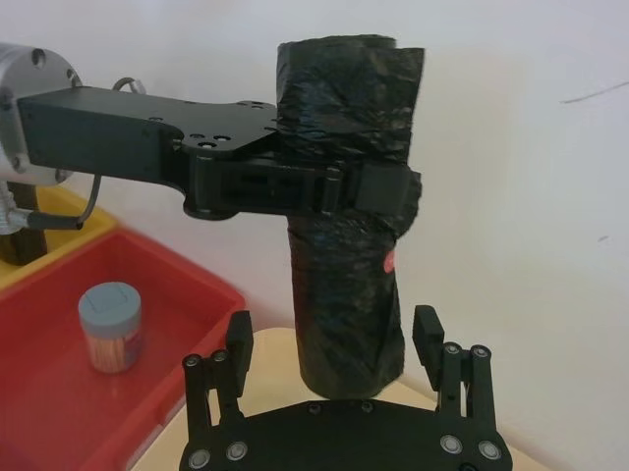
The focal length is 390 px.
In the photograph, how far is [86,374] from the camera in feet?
1.17

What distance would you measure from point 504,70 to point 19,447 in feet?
1.46

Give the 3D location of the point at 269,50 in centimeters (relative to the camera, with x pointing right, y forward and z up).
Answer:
(-2.9, 27.2, 13.1)

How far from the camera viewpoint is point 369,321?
0.509 feet

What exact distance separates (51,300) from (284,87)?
0.35 m

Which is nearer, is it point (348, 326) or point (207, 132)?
point (207, 132)

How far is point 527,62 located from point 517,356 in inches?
8.82

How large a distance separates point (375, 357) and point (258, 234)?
21.0 centimetres

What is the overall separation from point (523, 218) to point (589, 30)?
0.11 metres

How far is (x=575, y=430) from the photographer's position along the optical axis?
325 mm

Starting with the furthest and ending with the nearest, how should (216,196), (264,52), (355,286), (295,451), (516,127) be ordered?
(264,52) > (516,127) > (355,286) > (216,196) > (295,451)

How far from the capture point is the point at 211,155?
0.12m

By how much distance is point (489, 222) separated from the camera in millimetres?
272

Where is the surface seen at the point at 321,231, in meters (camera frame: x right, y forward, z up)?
(0.004, 0.139, 0.002)

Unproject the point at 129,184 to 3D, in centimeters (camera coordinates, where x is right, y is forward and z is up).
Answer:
(-18.9, 40.0, 5.3)

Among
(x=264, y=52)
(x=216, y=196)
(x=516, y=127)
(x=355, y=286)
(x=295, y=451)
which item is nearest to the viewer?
(x=295, y=451)

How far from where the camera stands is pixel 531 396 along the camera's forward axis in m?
0.33

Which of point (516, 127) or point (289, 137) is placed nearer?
point (289, 137)

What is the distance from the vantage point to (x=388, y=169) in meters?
0.14

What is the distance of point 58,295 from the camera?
0.37m

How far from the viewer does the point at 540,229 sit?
261mm

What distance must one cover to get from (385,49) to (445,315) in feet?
0.83

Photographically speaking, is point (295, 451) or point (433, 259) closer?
point (295, 451)
